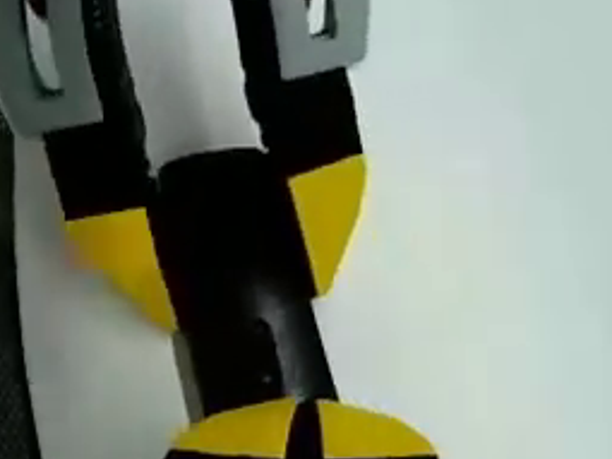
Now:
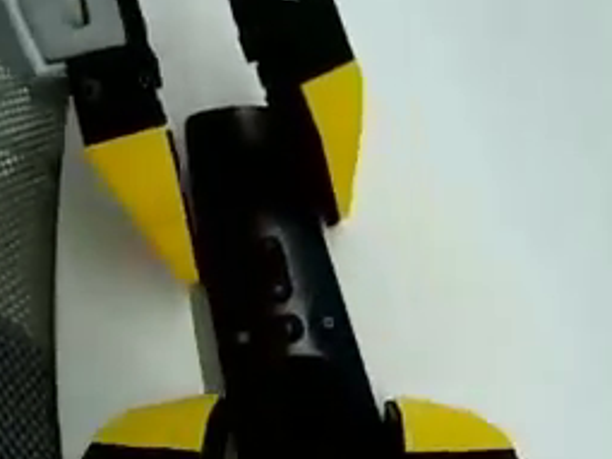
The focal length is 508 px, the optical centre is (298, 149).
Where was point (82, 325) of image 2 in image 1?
[63, 370]
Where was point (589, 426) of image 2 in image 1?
out of view
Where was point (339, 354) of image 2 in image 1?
hidden
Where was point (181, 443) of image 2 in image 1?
on the gripper
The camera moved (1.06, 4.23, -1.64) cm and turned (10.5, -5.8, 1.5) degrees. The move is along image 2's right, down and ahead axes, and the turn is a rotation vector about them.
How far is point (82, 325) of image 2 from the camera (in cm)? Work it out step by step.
Match in image 1: (63, 370)
Lens distortion: too large to triangulate
Depth by eye ≈ 15.3 cm
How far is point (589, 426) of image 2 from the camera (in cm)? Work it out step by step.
Match in image 1: out of view, so can't triangulate
Depth by eye ≈ 12.4 cm
